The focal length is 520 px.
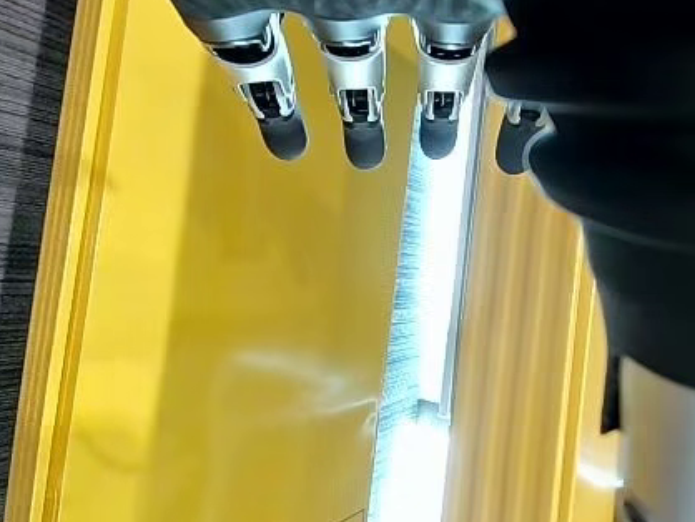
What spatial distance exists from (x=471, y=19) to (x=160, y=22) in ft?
1.152

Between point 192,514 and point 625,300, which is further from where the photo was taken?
point 192,514

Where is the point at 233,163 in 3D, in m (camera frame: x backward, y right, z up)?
(-0.444, -0.093, 0.081)

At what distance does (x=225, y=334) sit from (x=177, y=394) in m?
0.062

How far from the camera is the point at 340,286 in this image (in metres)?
0.596

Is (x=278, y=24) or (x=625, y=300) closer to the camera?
(x=625, y=300)

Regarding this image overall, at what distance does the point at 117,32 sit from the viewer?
35.7cm

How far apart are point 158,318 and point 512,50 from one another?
373mm

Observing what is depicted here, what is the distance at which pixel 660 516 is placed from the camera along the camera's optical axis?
67 mm

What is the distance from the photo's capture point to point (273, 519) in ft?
1.738

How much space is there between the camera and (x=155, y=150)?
38.2cm

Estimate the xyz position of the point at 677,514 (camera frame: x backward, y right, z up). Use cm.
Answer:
(-6.6, 4.4, -3.4)

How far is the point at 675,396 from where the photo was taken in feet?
0.207

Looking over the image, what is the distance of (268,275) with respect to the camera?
0.489 meters

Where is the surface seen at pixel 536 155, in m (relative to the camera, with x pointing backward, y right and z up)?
(-0.068, 0.025, 0.014)

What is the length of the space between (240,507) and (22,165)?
0.379m

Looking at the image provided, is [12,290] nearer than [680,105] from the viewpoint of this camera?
No

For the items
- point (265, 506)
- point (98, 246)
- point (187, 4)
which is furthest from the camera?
point (265, 506)

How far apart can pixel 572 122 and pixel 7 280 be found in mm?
573

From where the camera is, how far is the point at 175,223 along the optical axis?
39.9cm

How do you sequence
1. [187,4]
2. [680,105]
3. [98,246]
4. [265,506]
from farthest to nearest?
[265,506]
[98,246]
[187,4]
[680,105]

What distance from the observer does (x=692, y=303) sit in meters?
0.057

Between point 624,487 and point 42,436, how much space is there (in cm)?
35.2
